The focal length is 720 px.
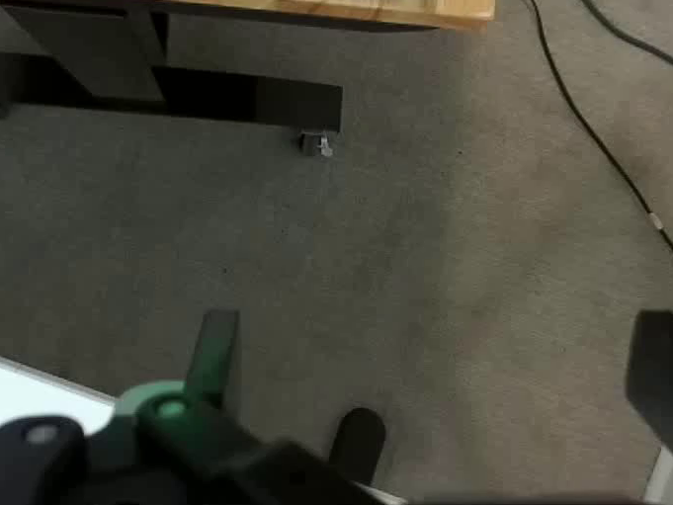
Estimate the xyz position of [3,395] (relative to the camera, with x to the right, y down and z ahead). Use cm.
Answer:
(-20.8, 8.9, 44.2)

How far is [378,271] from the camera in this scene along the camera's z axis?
122.6cm

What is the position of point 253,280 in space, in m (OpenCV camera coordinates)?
(-0.138, 0.046, 1.193)

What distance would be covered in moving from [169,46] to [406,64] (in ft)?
1.280

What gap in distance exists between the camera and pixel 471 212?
124.8 cm

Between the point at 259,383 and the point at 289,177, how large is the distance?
34.6cm

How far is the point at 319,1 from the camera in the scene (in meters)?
0.454

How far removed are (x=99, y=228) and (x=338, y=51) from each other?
0.486m

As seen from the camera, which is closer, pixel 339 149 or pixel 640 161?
pixel 339 149

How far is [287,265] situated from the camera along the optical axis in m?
1.201

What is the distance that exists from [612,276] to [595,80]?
34.1 centimetres

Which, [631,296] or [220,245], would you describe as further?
[631,296]

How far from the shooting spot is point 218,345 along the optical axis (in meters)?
0.137

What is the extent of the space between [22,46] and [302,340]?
648 mm

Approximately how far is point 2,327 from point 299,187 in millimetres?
529

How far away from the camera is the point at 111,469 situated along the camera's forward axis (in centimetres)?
10.9

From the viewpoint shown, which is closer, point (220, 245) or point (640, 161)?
point (220, 245)

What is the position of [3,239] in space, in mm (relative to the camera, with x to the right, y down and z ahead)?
(-531, -20, 1131)

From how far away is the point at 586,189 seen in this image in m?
1.279

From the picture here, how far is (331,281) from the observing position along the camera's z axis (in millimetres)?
1213

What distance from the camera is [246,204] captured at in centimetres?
118.7
